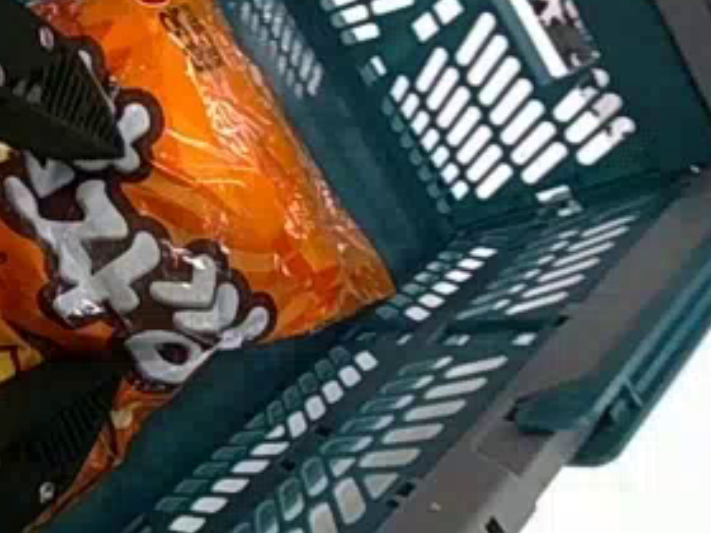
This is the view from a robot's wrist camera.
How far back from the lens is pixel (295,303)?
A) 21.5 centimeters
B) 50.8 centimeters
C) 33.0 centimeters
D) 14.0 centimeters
A
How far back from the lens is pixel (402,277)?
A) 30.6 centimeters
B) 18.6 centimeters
A
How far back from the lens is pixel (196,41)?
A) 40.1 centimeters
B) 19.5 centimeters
B
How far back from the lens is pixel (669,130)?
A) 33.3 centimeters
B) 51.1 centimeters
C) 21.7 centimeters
C
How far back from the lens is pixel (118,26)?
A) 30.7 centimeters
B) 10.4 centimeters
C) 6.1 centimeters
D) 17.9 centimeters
D
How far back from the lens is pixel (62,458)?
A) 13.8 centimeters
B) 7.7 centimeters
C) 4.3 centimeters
A
